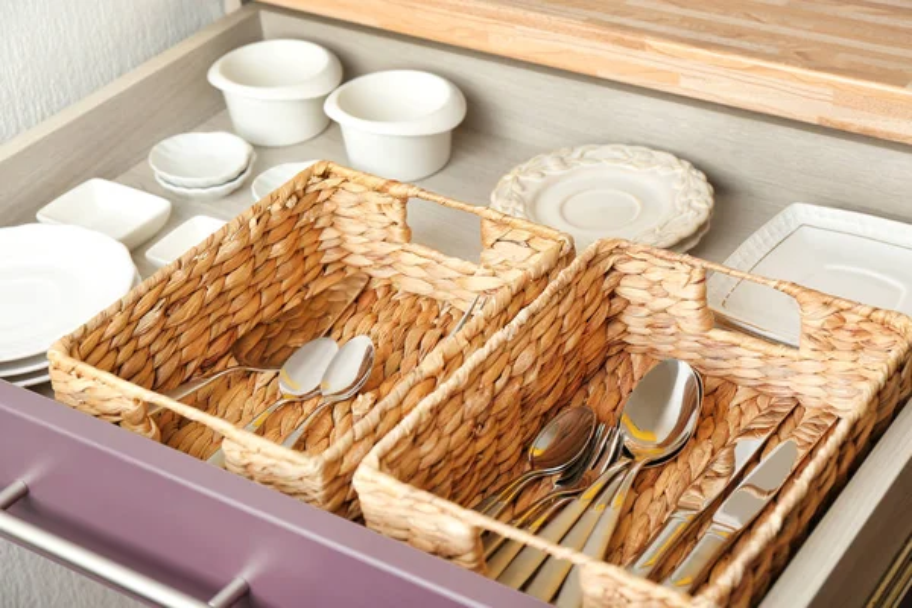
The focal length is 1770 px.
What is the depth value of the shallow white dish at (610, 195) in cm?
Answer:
126.1 centimeters
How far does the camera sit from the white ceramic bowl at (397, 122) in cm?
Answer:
129.9 centimeters
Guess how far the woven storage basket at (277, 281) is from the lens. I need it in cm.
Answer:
115.5 centimeters
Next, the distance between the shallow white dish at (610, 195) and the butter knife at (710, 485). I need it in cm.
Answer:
30.8 centimeters
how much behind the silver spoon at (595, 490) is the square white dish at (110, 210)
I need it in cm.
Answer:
28.7 centimeters
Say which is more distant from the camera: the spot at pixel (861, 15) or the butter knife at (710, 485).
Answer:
The spot at pixel (861, 15)
